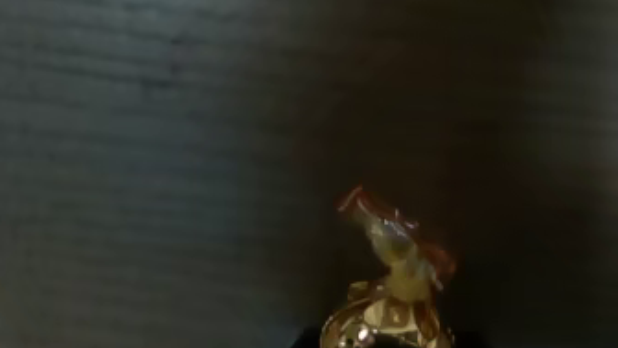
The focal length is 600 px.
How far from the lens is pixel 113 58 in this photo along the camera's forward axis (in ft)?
0.314

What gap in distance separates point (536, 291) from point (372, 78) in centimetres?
4.5

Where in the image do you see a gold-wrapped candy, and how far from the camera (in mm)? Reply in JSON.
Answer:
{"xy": [392, 291], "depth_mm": 89}

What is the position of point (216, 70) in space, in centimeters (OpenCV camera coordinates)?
(-1.4, -1.6, 9.4)

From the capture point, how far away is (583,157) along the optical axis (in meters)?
0.089

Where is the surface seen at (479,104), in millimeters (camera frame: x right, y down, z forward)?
(26, -11, 89)

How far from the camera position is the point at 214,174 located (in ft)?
0.326

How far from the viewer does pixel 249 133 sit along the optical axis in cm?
9.6

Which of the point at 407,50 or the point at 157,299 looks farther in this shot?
the point at 157,299

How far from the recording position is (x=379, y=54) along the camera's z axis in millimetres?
89

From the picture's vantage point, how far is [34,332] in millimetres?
115

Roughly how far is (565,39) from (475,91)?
1.5 cm

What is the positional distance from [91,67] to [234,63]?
0.86 inches

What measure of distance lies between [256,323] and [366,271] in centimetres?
2.2

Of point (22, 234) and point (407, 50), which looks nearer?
point (407, 50)

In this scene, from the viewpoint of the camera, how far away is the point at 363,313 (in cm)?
8.8

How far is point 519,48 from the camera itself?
8.5 centimetres
